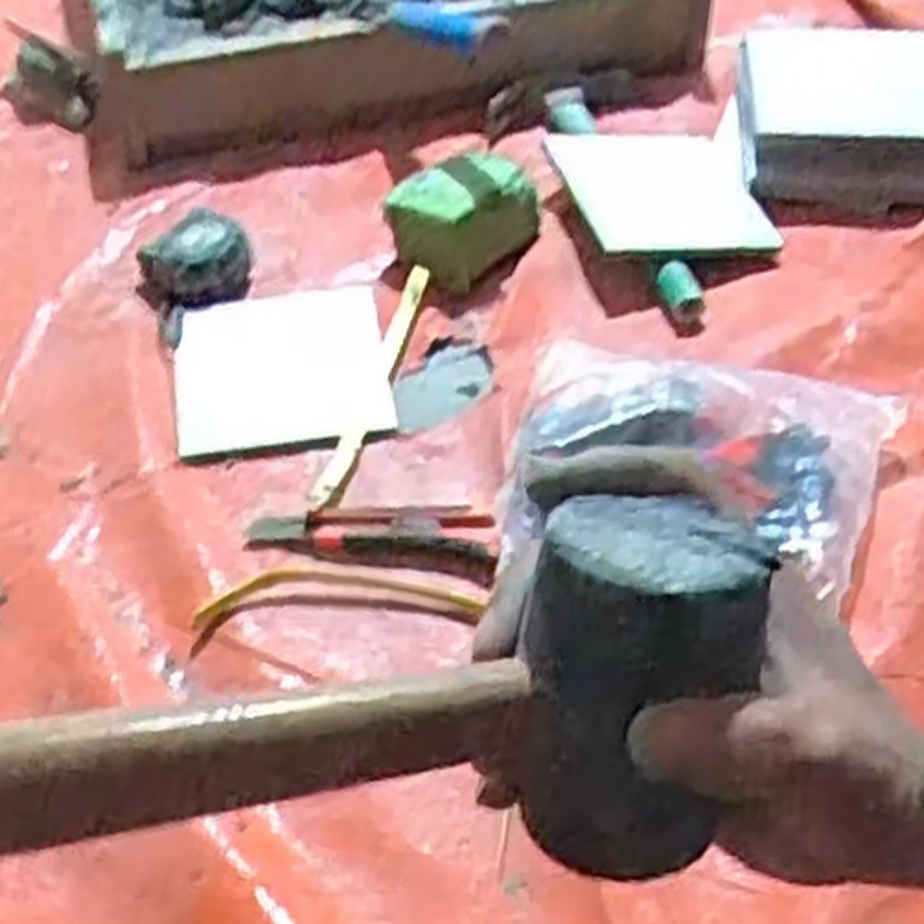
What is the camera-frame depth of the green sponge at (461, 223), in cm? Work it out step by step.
Opposite edges: (398, 260), (525, 170)
Physical size across the view ≈ 11.9 cm
Size in the image = √((525 - 398)² + (260 - 170)²) = 156 px
Focal length ≈ 1290 px
Distance from the camera = focal length · physical size / size in the image = 1290 · 11.9 / 156 = 98.4 cm
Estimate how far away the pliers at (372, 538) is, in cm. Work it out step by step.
Opposite edges: (246, 528), (498, 559)
Physical size across the view ≈ 16.3 cm
Size in the image = √((498 - 246)² + (559 - 528)²) = 254 px
Distance from the camera = focal length · physical size / size in the image = 1290 · 16.3 / 254 = 82.8 cm
